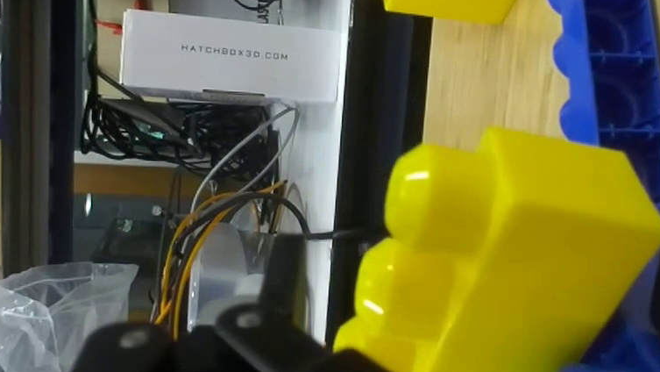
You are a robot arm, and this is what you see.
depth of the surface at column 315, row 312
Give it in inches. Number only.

28.8

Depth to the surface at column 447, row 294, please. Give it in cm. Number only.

17.1

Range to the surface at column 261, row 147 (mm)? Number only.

1413

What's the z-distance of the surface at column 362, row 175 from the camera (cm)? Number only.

67.6

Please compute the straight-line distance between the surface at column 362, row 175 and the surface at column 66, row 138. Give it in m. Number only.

0.784

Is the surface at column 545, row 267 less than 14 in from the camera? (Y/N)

Y

